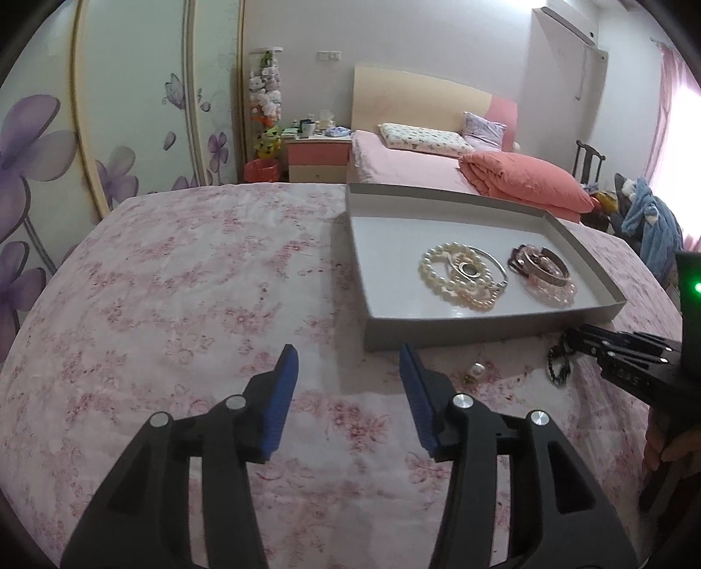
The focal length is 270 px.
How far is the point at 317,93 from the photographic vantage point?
5.570ft

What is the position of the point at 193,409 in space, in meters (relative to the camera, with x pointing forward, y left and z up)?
(0.135, 0.097, -0.077)

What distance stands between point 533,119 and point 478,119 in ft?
2.56

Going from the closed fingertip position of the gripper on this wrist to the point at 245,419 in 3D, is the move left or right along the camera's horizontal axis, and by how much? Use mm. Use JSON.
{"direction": "left", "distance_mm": 31}

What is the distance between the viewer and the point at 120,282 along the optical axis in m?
0.20

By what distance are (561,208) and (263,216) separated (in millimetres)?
1465

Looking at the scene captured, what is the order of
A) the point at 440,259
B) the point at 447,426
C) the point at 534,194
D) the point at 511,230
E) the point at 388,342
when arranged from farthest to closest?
1. the point at 534,194
2. the point at 511,230
3. the point at 440,259
4. the point at 388,342
5. the point at 447,426

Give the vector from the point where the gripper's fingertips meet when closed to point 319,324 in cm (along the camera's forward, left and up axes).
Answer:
(6.3, 2.2, 0.6)

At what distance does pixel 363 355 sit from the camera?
17.8 centimetres

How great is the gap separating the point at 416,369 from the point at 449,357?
96 mm

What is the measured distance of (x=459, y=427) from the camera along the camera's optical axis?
0.07m

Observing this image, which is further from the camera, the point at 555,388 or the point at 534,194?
the point at 534,194

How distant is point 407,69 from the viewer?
61.88 inches

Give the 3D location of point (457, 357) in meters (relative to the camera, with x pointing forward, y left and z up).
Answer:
(0.179, -0.078, -0.052)

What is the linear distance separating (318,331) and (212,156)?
1.67m

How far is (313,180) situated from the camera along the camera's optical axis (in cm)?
187.8

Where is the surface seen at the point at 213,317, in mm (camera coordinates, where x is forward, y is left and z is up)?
(189, 105, -25)

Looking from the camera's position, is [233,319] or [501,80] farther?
[501,80]

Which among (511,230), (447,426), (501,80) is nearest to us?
(447,426)

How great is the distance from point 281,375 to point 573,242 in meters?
0.41

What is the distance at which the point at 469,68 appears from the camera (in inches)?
59.81

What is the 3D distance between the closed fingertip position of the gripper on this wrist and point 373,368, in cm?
4.8

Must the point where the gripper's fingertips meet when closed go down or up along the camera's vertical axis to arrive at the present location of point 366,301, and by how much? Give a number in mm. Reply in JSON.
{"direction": "up", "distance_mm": 25}

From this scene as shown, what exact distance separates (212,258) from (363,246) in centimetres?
15.2

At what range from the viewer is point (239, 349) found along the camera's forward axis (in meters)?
0.17

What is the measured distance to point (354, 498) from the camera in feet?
0.36

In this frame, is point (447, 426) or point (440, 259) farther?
point (440, 259)
